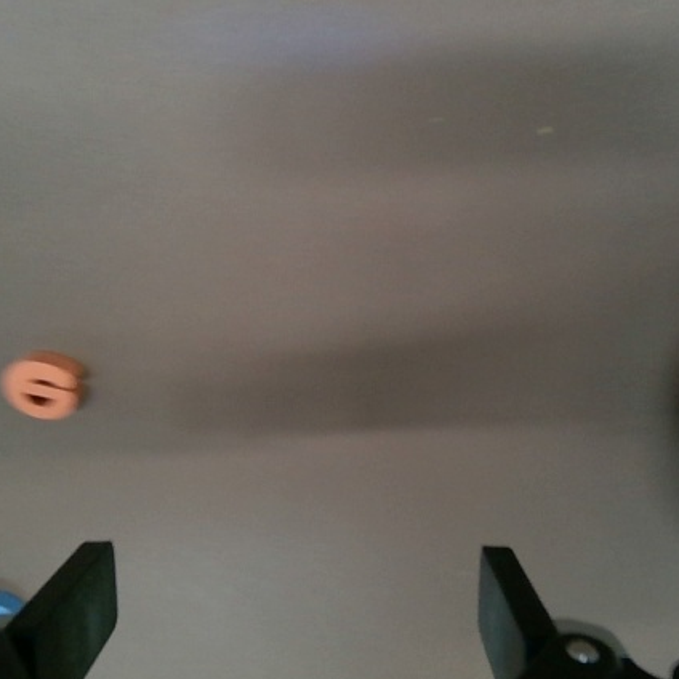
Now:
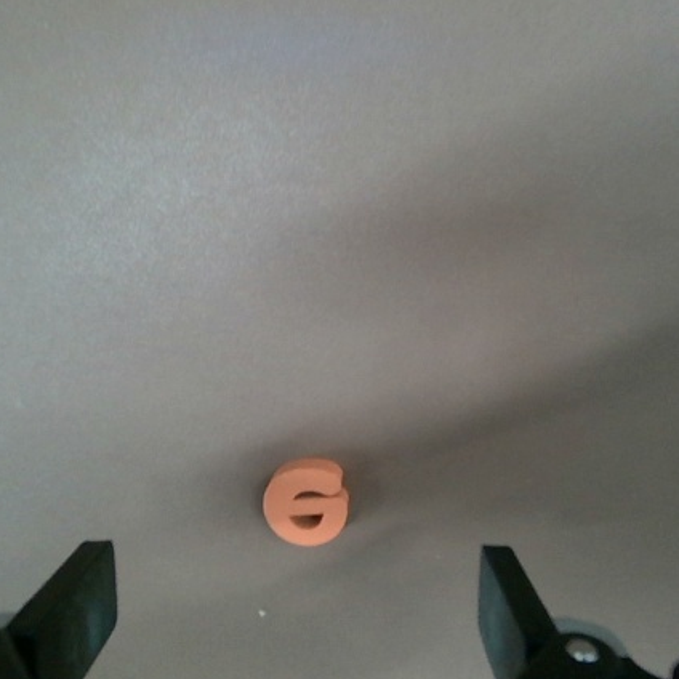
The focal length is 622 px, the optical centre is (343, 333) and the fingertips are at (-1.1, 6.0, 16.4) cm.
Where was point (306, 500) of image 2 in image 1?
[39, 385]
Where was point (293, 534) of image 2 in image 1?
[23, 407]
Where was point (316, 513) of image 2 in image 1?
[47, 396]
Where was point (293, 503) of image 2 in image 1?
[28, 385]
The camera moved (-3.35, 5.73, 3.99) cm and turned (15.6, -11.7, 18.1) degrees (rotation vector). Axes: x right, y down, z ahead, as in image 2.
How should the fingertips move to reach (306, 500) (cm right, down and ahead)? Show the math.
Match in image 1: (39, 385)
Lens distortion: small
Without the rotation = (39, 385) rotated by (-15.6, 11.7, -18.1) degrees = (223, 627)
Disparity in y = 627 - 500 = 127 px
Pixels from centre = 627 - 333 = 294 px
Depth = (focal length * move down - pixels from centre * move ahead) / disparity = (622 * 5.73 - 294 * 3.99) / 127 = (3564.06 - 1173.06) / 127 = 2391 / 127 = 18.8 cm
Right of the camera = (x - centre x) * depth / focal length = (306 - 343) * 18.8 / 622 = -1.1 cm
Down from the camera = (y - centre y) * depth / focal length = (500 - 333) * 18.8 / 622 = 5.0 cm
Offset = (right, down, depth) - fingertips = (-1.1, 5.0, 18.8) - (-1.1, 6.0, 16.4) = (0.0, -1.0, 2.4) cm
Would closing now pinch that exact spot? no
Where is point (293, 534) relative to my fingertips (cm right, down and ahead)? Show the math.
Match in image 1: (23, 407)
Lens distortion: small
Without the rotation = (23, 407) rotated by (-15.6, 11.7, -18.1) degrees = (213, 654)
Disparity in y = 654 - 534 = 120 px
Pixels from centre = 654 - 333 = 321 px
Depth = (focal length * move down - pixels from centre * move ahead) / disparity = (622 * 5.73 - 321 * 3.99) / 120 = (3564.06 - 1280.79) / 120 = 2283.27 / 120 = 19.0 cm
Right of the camera = (x - centre x) * depth / focal length = (293 - 343) * 19.0 / 622 = -1.5 cm
Down from the camera = (y - centre y) * depth / focal length = (534 - 333) * 19.0 / 622 = 6.1 cm
Offset = (right, down, depth) - fingertips = (-1.5, 6.1, 19.0) - (-1.1, 6.0, 16.4) = (-0.4, 0.1, 2.6) cm
Would closing now pinch that exact spot? no
